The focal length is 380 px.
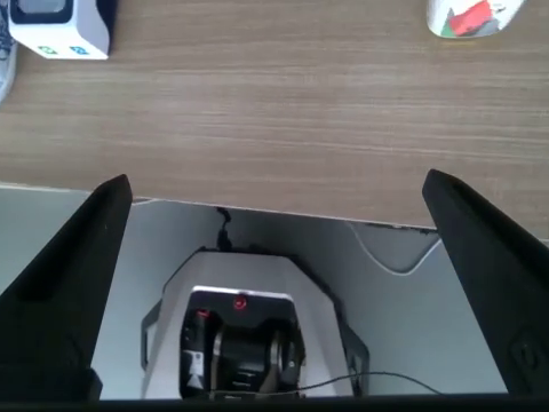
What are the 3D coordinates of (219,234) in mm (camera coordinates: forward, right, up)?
(1080, -163, -81)

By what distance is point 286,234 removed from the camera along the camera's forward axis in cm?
110.8

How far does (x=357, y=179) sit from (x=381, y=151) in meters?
0.030

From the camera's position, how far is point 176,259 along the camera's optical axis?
1.113m

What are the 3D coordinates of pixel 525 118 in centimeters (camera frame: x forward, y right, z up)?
(30.3, 19.3, 6.8)

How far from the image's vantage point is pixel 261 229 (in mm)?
1114

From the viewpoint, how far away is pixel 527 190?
0.999 feet

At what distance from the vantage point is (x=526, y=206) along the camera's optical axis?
12.02 inches

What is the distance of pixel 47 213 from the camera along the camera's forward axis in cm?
123.6

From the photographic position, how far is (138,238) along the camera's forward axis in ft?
3.744

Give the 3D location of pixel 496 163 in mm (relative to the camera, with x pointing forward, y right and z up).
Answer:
(307, 174, 34)

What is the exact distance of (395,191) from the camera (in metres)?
0.319

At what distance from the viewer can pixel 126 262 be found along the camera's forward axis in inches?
45.71
